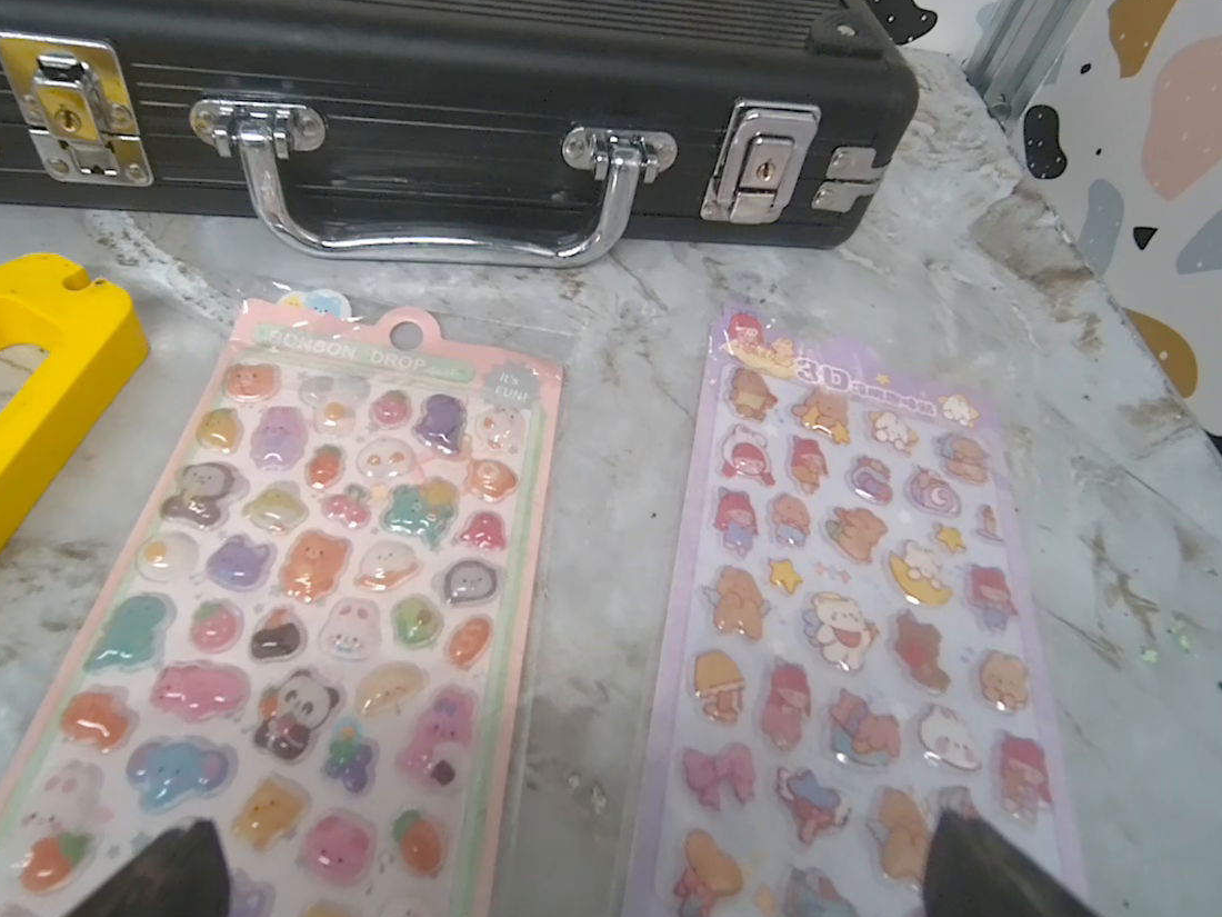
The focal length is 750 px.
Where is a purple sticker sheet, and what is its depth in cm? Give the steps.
Location: (854, 696)
Opposite edges: (653, 701), (1059, 763)
Apparent span = √((1059 − 653)² + (763 − 701)²) = 411 px
Real span ≈ 9.6 cm
Distance from the camera = focal length × real span / apparent span = 750 × 9.6 / 411 = 17.5 cm
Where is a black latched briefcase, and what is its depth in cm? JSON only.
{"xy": [396, 25], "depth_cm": 20.4}
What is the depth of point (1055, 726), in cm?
18.1
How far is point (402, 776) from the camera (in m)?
0.152
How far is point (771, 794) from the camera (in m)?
0.161
